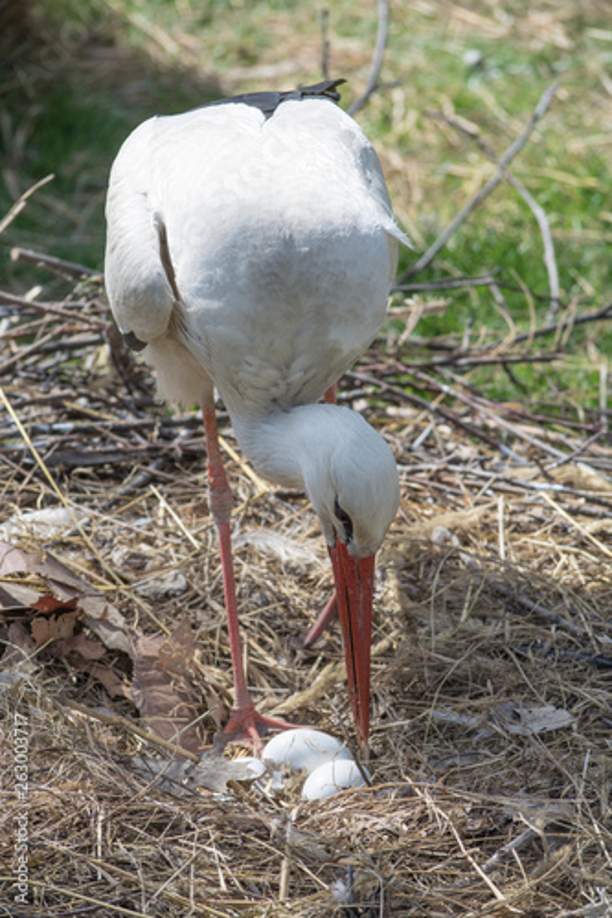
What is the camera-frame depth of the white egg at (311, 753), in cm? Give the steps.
Opposite edges: (265, 745), (352, 758)
Physical size parallel to the image plane ≈ 29.2 cm
Size in pixels = √((352 - 265)² + (758 - 745)²) = 88 px
Focal length ≈ 2090 px
Distance from the camera = focal length · physical size / size in pixels = 2090 · 29.2 / 88 = 693.5 cm
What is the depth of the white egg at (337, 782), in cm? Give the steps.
Opposite edges: (301, 794), (363, 774)
Physical size parallel to the image plane ≈ 20.7 cm
Size in pixels = √((363 - 301)² + (794 - 774)²) = 65 px
Distance from the camera = focal length · physical size / size in pixels = 2090 · 20.7 / 65 = 665.6 cm
